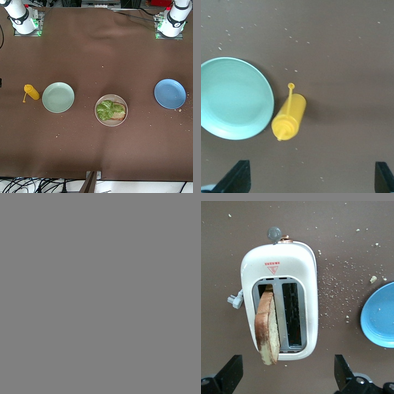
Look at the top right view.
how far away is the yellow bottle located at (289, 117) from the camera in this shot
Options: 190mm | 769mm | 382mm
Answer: 382mm
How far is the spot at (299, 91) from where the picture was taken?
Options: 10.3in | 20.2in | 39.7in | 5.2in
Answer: 20.2in
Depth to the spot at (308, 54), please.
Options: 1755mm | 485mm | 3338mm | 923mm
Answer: 485mm
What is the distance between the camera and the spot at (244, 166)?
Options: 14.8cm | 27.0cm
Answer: 14.8cm
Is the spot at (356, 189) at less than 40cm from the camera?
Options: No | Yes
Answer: No
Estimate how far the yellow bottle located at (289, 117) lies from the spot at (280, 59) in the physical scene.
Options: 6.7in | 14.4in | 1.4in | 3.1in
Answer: 6.7in
